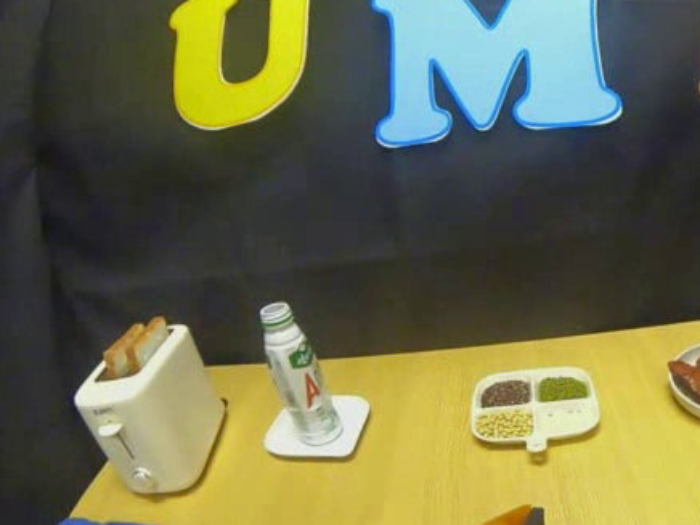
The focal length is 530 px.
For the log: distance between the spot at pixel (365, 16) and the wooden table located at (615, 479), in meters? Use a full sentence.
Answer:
The Euclidean distance from the spot at pixel (365, 16) to the wooden table located at (615, 479) measures 0.965 m.
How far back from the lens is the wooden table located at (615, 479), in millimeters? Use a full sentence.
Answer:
The wooden table located at (615, 479) is at a depth of 504 mm.
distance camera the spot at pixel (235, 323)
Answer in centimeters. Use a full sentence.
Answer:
In camera coordinates, the spot at pixel (235, 323) has a depth of 116.5 cm.
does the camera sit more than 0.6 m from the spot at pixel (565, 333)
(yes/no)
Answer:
yes
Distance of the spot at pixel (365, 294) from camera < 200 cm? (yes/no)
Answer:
yes
